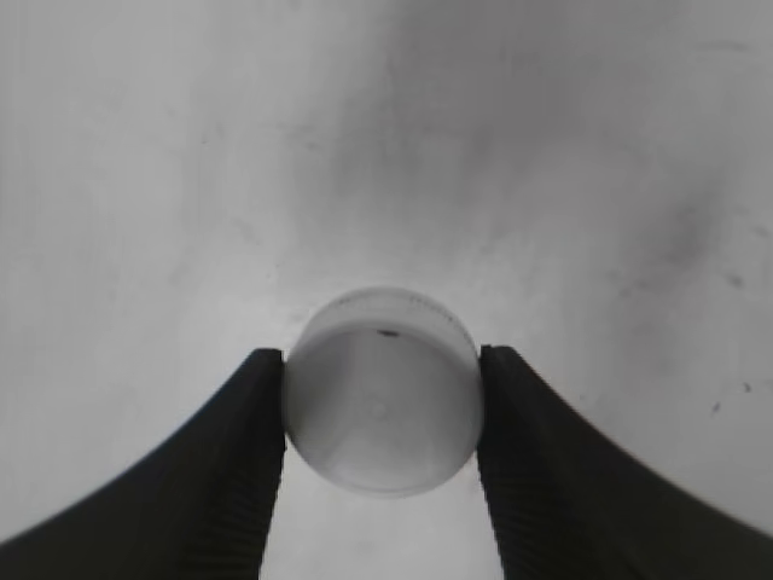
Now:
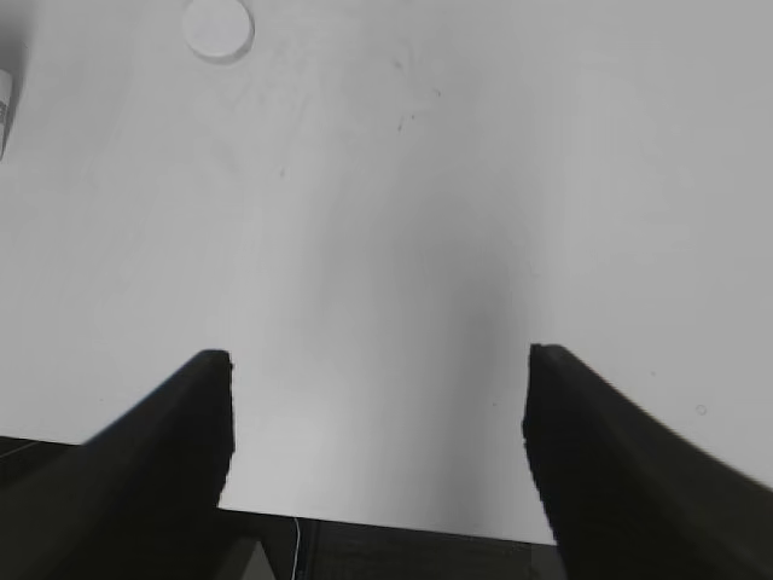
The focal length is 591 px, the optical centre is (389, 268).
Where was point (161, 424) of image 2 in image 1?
on the gripper
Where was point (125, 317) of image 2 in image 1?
out of view
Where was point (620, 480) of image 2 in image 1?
on the gripper
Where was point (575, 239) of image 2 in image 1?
out of view
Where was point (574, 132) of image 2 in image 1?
out of view
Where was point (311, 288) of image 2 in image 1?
out of view
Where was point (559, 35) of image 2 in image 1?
out of view
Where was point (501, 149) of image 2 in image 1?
out of view
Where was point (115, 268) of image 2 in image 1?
out of view
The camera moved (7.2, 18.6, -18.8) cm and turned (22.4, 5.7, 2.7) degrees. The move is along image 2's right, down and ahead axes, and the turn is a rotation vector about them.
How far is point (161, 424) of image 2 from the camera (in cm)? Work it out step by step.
Match in image 1: it moves with the camera, so can't triangulate
Estimated depth ≈ 8.8 cm
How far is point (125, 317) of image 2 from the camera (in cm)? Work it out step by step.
Match in image 1: out of view, so can't triangulate
Estimated depth ≈ 32.1 cm
